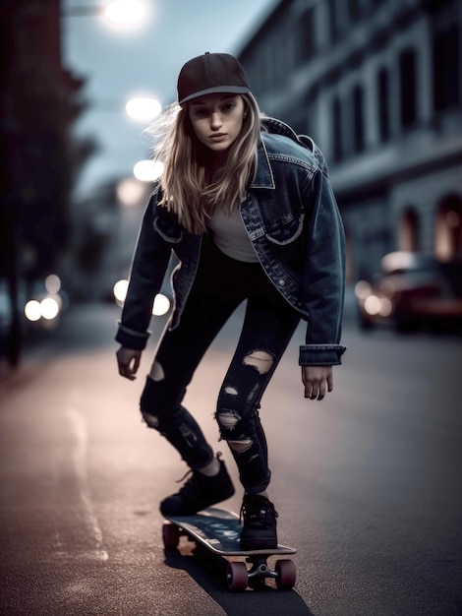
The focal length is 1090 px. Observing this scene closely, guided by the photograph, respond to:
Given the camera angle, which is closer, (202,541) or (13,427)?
(202,541)

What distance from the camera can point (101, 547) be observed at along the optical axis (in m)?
4.59

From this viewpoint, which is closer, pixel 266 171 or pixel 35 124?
pixel 266 171

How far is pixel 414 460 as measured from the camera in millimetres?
6930

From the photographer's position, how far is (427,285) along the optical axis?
800 inches

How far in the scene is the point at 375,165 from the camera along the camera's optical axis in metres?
35.0

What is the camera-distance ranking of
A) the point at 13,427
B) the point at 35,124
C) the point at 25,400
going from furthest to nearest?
the point at 35,124 > the point at 25,400 > the point at 13,427

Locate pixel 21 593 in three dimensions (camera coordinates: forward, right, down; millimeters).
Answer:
(3875, -746, 1015)

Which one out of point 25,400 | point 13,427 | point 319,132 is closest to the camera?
point 13,427

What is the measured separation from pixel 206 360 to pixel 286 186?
1204 centimetres

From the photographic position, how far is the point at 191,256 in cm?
410

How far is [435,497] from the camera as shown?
5703mm

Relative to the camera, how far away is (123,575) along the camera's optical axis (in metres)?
4.10

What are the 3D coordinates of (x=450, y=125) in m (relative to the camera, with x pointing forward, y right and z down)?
(29.17, 5.88, -4.88)

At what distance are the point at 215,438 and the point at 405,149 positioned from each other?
25414 millimetres

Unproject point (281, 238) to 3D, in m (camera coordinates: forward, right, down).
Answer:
(3.90, 0.18, -0.25)

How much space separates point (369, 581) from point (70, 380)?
9305 mm

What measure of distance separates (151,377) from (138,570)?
74 centimetres

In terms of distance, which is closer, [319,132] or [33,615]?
[33,615]

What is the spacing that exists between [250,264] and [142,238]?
0.50m

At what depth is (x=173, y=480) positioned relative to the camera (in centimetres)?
622

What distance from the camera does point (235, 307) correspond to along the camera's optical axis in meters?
4.28

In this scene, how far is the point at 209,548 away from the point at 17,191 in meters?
13.4
